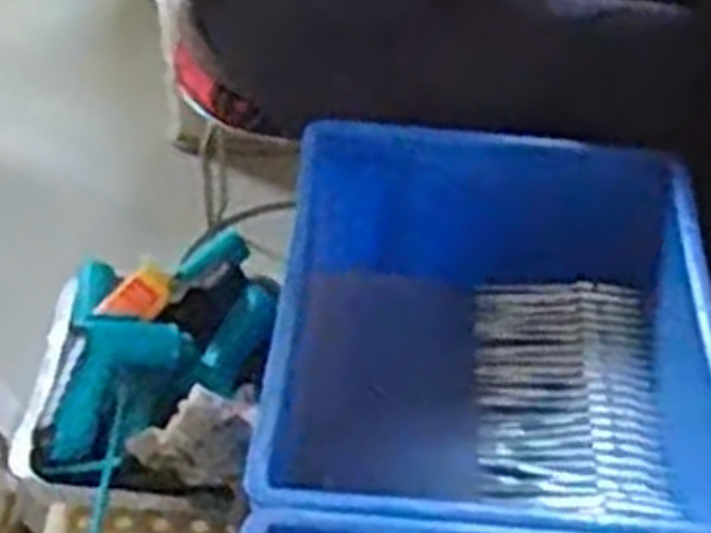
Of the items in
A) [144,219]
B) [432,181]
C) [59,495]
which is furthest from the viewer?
[144,219]

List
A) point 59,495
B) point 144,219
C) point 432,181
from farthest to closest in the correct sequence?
point 144,219 > point 432,181 > point 59,495

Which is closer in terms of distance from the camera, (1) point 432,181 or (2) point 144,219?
(1) point 432,181

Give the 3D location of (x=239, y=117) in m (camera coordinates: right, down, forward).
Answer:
(-0.109, -0.140, 1.238)

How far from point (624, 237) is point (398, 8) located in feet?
0.913

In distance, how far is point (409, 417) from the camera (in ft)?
3.600

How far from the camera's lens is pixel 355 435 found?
1.095 m

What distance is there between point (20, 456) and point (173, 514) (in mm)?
113

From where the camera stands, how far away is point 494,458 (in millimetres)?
962

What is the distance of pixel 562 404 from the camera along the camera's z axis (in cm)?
99.1

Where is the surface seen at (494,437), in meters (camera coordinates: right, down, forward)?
(0.102, 0.125, 0.980)

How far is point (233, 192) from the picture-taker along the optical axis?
1.586m

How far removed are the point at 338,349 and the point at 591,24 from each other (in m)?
0.355

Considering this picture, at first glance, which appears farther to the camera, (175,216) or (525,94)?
(175,216)

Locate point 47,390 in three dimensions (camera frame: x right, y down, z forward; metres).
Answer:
(-0.219, 0.088, 0.940)

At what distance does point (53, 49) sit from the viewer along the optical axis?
2.046 meters

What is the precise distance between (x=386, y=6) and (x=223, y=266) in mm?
302

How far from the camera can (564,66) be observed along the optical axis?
116.3cm

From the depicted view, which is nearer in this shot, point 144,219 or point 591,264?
point 591,264

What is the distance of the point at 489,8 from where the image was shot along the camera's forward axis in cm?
115.1

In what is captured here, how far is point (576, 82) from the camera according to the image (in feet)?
3.821

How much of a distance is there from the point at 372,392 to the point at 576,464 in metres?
0.208

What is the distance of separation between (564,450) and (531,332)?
0.134 meters
